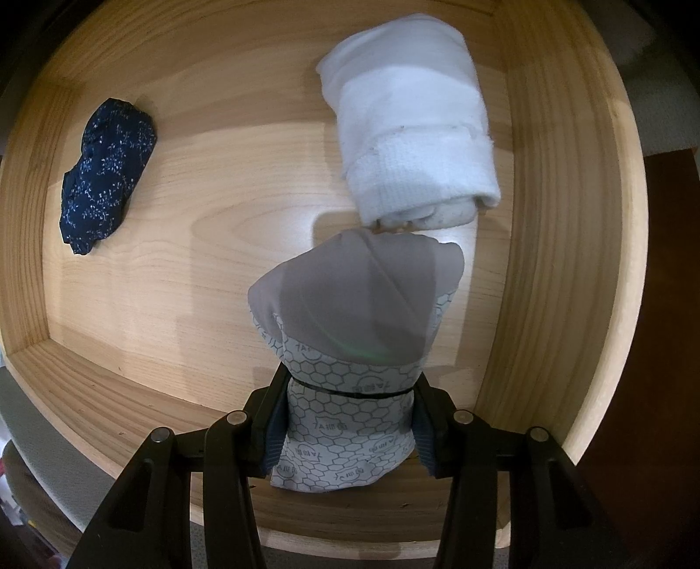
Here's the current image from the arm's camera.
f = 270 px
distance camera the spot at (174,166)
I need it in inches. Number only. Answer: 5.4
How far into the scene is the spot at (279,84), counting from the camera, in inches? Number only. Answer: 4.9
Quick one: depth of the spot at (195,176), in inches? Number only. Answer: 5.5
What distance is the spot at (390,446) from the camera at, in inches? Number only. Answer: 3.7
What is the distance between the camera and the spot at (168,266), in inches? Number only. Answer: 6.2
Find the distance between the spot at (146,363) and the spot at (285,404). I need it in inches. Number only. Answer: 7.0
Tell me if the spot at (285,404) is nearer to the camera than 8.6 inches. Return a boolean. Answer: True
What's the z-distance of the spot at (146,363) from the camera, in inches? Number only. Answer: 7.0
